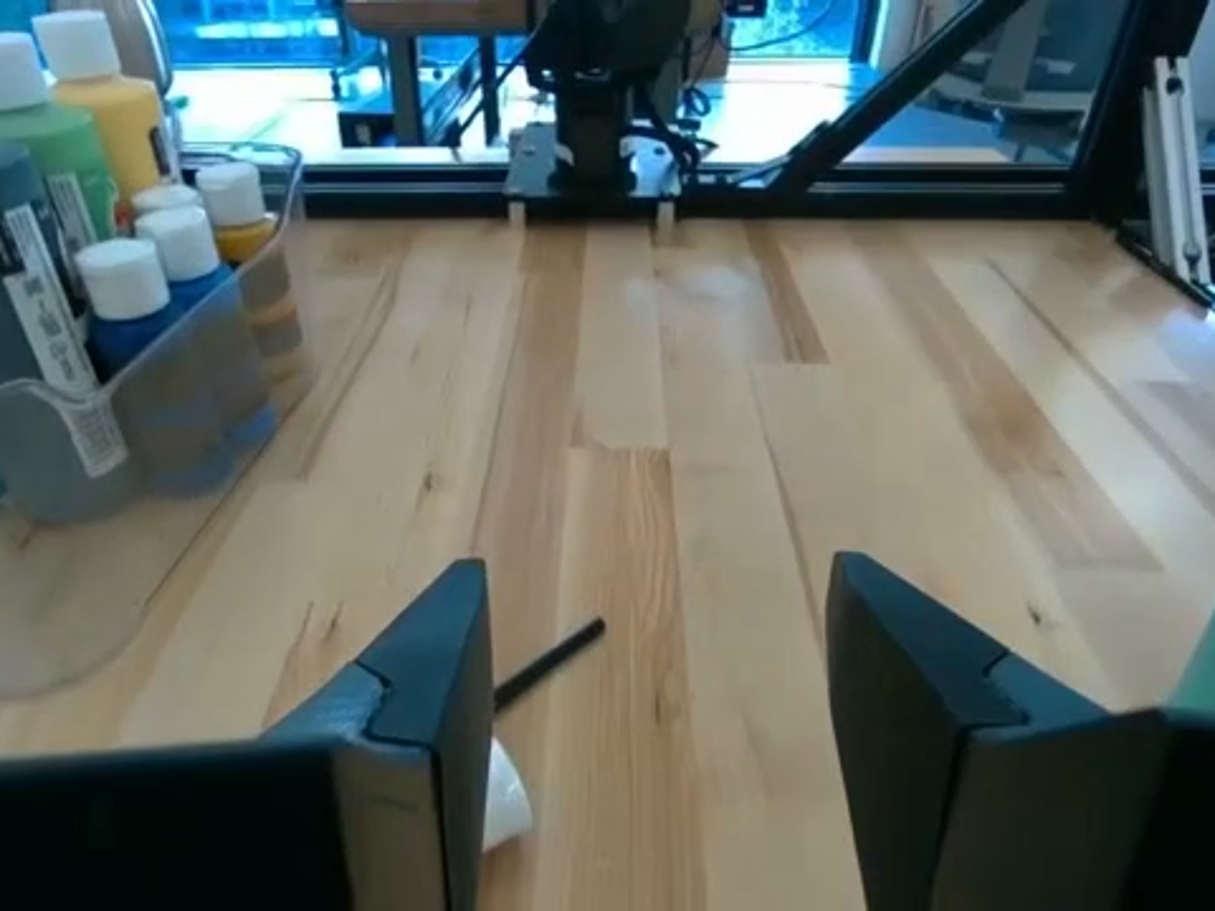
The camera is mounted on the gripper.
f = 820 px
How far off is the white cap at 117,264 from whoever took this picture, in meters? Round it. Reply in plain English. The distance from the camera to the white cap at 117,264 is 0.29 meters.
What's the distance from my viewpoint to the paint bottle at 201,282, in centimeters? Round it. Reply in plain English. Seen from the camera, the paint bottle at 201,282 lies at a depth of 32 centimeters.
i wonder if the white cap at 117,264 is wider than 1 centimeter Yep
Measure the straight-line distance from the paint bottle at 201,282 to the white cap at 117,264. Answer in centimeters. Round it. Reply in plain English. The segment joining the paint bottle at 201,282 and the white cap at 117,264 has a length of 4 centimeters.
